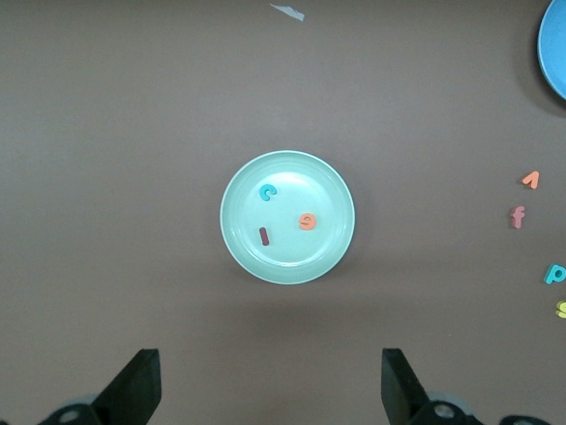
straight-line distance the spot at (x=194, y=149) to the green plate located at (x=317, y=185): 8 inches
the green plate located at (x=317, y=185) distance to camera: 22 inches
camera-to-spot at (x=194, y=149) distance: 23 inches
the spot at (x=77, y=375) camera distance: 24 inches
